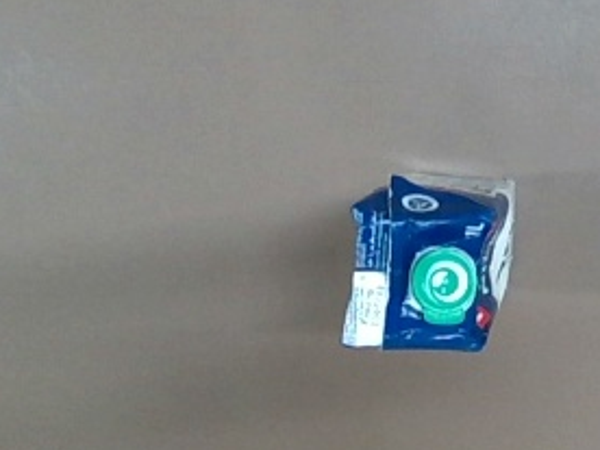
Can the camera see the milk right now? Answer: Yes
